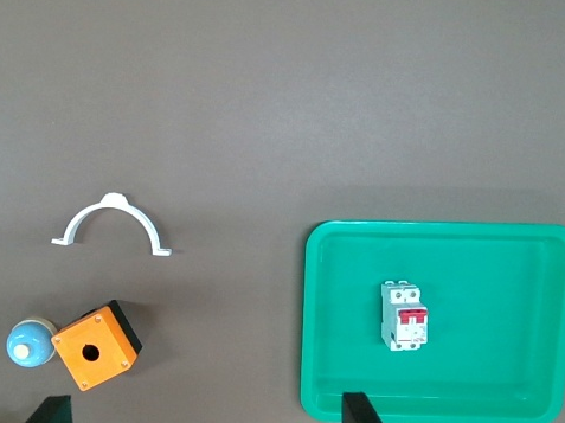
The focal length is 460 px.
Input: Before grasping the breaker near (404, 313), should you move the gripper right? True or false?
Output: True
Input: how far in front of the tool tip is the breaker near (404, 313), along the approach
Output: 35.2 centimeters
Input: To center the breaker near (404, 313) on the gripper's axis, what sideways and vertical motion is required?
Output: Right: 20.6 centimeters and down: 7.1 centimeters
